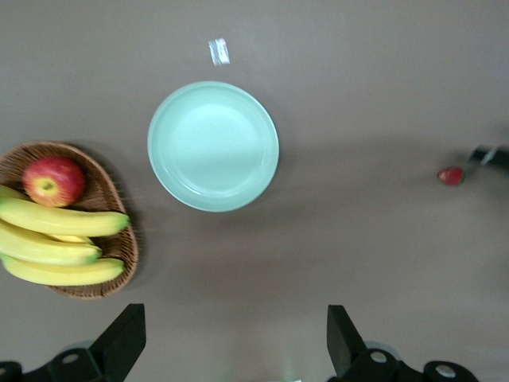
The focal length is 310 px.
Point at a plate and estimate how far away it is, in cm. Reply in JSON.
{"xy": [215, 145], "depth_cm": 48.7}
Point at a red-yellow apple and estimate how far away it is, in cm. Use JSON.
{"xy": [53, 179], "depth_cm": 44.0}
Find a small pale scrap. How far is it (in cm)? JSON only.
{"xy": [218, 47], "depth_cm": 44.9}
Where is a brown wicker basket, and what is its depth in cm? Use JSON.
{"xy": [101, 196], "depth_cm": 51.1}
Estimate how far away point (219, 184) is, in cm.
50.5
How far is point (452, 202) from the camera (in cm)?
52.4
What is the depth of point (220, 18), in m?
0.44
